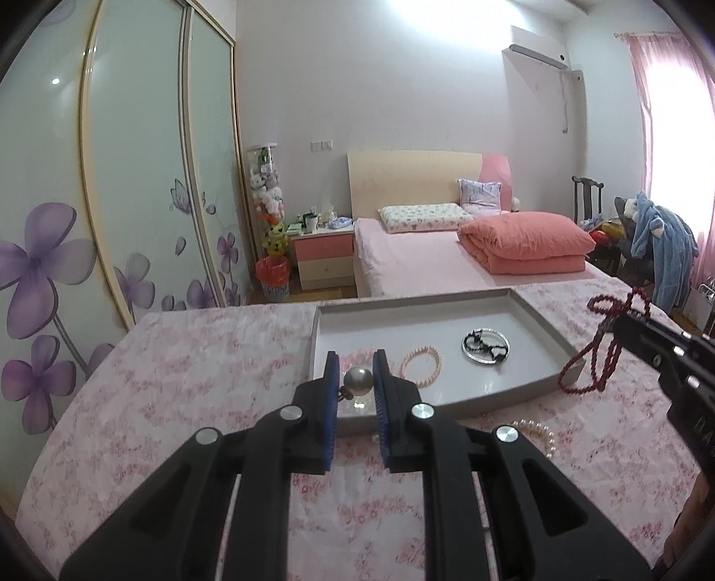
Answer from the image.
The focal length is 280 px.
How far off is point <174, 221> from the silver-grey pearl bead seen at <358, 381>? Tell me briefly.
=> Estimated: 1.405 m.
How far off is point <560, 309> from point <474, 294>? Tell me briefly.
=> Estimated: 0.180 m.
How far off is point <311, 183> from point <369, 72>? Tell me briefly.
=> Estimated: 1.100 m.
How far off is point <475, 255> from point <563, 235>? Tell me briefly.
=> Estimated: 0.523 m.
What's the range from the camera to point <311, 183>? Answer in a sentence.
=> The depth is 2.143 m.
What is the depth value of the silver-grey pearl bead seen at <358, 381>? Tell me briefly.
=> 0.115 m.
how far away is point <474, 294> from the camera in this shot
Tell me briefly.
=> Around 0.422 m.
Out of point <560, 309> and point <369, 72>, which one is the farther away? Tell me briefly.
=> Looks like point <369, 72>.
